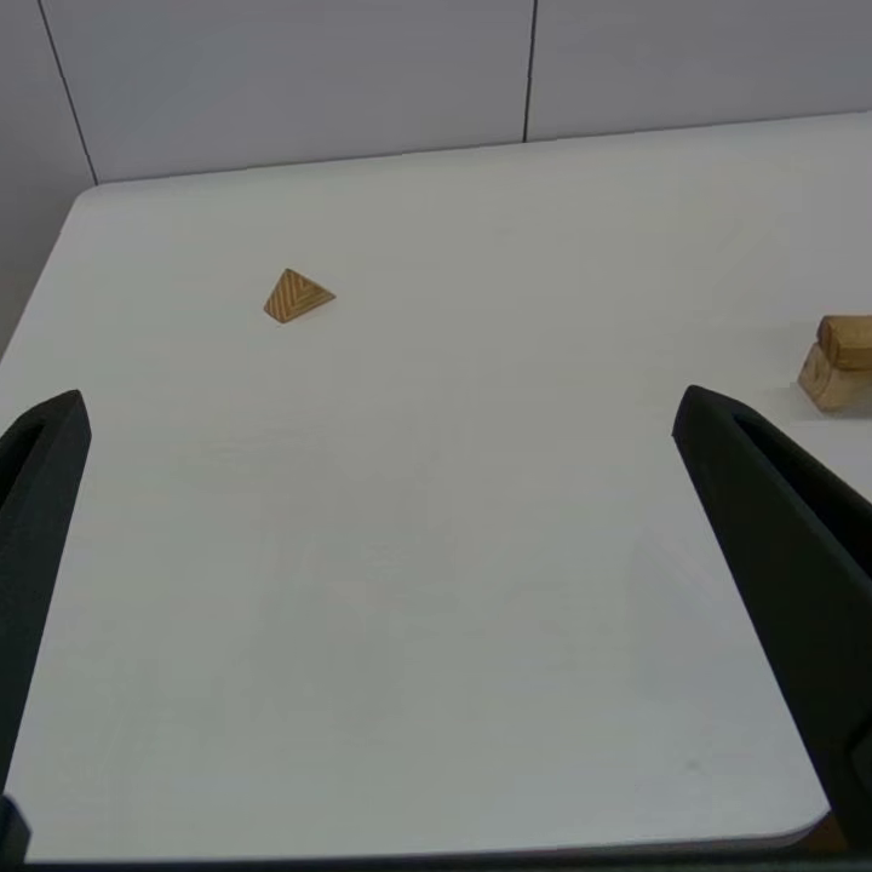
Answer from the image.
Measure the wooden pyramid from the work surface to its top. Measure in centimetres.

roughly 1.5 centimetres

